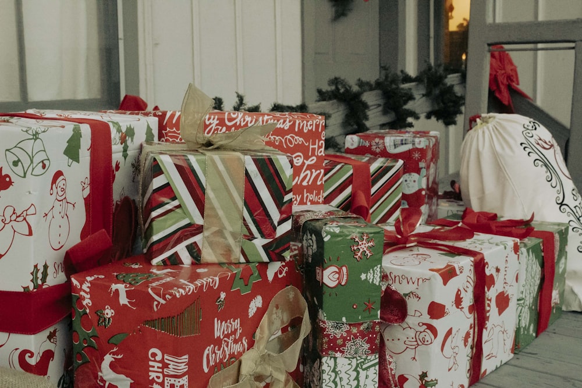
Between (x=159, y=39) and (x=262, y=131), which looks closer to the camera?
(x=262, y=131)

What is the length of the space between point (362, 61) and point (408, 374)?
2.36 meters

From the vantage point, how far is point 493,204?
1.58m

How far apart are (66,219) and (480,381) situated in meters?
0.80

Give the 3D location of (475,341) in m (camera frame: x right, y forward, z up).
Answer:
(0.34, 1.12, -0.27)

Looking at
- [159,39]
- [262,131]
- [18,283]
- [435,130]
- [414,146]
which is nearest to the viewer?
[18,283]

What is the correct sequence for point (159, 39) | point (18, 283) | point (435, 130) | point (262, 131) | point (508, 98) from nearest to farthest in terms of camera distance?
point (18, 283), point (262, 131), point (159, 39), point (508, 98), point (435, 130)

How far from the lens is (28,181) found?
79 centimetres

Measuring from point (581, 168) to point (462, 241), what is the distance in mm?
1016

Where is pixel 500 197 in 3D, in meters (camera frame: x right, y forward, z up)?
(0.54, 1.57, -0.01)

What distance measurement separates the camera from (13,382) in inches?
27.8

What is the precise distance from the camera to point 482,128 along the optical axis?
161 cm

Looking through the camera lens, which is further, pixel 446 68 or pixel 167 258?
pixel 446 68

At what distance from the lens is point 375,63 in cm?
332

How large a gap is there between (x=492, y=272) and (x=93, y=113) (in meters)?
0.81

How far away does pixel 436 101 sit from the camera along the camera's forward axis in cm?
253

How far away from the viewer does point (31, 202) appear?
79cm

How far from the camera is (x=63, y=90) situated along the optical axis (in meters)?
1.60

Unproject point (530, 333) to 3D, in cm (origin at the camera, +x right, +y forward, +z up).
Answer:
(53, 133, -31)

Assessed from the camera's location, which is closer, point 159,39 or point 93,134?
point 93,134

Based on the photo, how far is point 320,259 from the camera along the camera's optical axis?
0.94m

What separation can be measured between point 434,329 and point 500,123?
78cm

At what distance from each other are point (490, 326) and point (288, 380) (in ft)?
1.42
